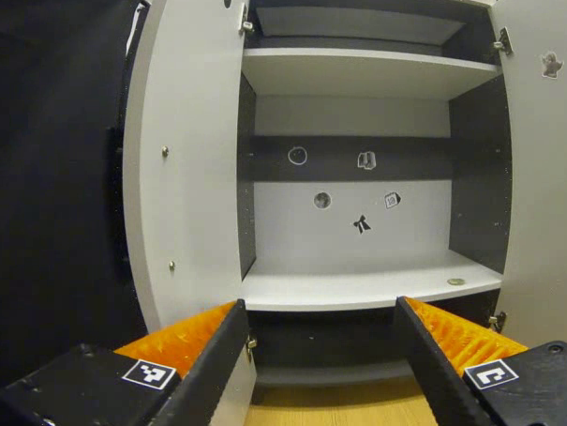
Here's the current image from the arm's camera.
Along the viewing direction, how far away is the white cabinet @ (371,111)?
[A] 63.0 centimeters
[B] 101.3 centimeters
A
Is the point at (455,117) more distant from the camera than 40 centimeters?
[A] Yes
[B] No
A
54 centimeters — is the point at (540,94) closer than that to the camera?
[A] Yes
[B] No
A
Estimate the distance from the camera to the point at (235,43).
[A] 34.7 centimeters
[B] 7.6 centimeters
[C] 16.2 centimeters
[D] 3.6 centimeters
A
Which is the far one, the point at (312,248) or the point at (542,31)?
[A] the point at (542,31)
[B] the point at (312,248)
B
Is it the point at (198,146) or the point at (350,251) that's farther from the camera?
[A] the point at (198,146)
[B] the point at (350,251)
B
